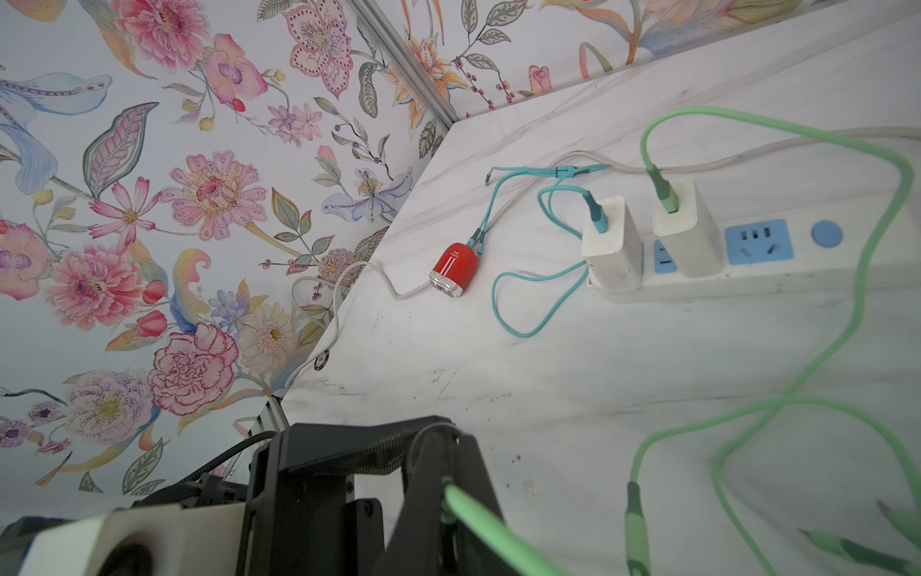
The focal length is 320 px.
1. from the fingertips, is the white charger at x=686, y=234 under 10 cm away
no
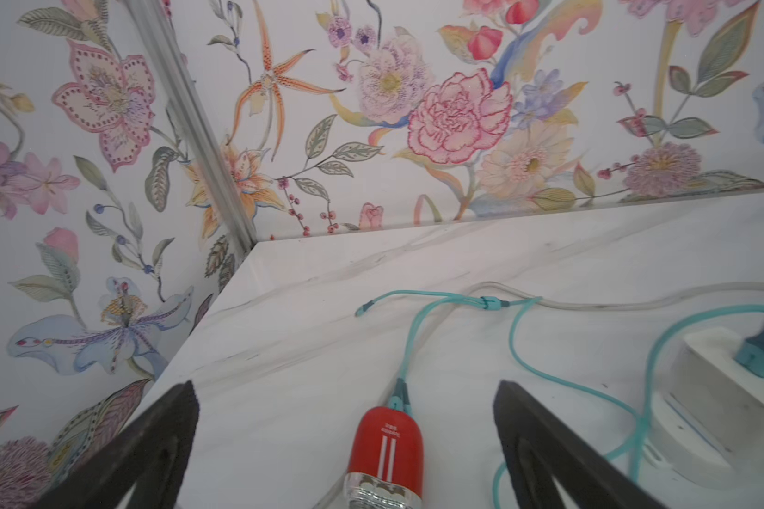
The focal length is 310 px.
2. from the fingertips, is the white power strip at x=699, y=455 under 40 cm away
yes
